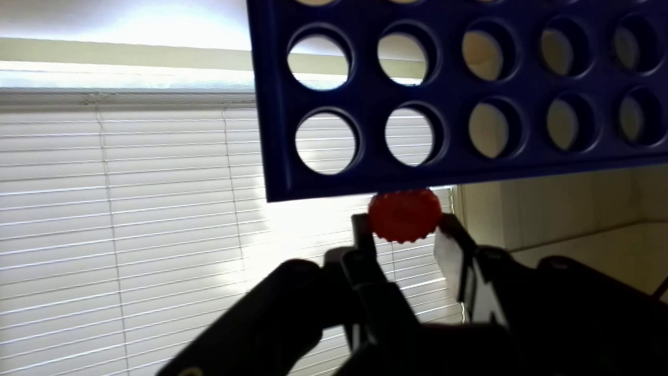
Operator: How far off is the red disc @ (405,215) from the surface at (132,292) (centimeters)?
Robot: 62.0cm
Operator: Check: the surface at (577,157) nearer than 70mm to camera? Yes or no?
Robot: No
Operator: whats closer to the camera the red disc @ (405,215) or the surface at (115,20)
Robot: The red disc @ (405,215)
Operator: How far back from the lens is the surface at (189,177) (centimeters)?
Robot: 67.6cm
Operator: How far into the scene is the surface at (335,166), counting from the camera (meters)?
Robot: 0.790m
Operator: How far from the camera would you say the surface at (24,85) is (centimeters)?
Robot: 59.7cm
